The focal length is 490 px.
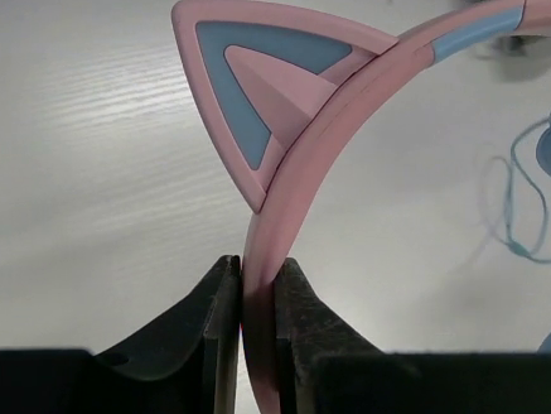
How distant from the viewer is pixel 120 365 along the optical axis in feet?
0.23

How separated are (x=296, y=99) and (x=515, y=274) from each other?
47.2 cm

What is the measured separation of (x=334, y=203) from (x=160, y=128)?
154 millimetres

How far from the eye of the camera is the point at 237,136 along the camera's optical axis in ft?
0.39

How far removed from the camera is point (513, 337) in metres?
0.51

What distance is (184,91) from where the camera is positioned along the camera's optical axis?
13.78 inches

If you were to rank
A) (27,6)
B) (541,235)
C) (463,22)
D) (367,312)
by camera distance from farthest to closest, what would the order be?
(541,235) > (367,312) > (27,6) > (463,22)

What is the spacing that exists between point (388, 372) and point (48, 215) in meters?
0.32

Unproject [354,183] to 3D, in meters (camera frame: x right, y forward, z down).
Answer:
(0.067, 0.418, -0.020)

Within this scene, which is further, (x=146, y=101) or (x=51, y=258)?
(x=146, y=101)

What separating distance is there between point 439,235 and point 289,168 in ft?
1.24

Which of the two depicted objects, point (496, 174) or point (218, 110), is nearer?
point (218, 110)

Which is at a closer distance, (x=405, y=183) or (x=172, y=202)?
(x=172, y=202)

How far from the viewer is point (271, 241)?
122 millimetres

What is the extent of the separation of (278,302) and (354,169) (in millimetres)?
322

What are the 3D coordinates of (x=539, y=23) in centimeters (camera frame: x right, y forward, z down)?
(6.3, 11.8, -4.4)

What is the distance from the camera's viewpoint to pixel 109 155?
327mm

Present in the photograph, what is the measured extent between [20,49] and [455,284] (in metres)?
0.41

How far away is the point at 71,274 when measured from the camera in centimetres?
31.8

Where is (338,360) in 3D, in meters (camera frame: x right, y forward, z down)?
(0.004, 0.034, 0.011)

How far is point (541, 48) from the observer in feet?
1.53

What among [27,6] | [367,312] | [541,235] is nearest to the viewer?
[27,6]

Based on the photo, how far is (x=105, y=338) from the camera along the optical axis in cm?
32.8
